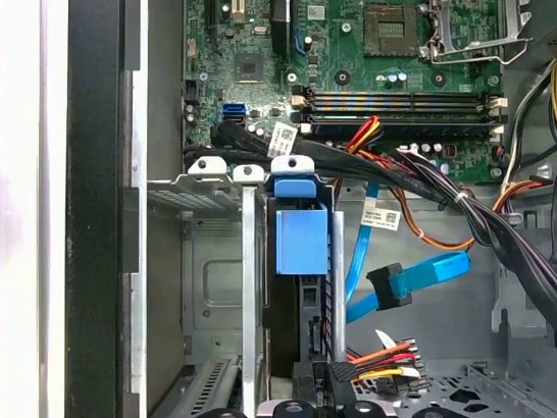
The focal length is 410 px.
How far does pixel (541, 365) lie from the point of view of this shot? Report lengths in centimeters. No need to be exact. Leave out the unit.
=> 26
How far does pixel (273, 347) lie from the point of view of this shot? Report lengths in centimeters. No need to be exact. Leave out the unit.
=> 16
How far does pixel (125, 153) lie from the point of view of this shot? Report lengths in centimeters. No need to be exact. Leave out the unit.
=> 15
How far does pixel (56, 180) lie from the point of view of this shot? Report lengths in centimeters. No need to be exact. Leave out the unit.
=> 32
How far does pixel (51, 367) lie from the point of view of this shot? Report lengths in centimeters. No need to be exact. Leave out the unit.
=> 31
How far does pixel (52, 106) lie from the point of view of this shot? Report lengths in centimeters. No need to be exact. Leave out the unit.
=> 33
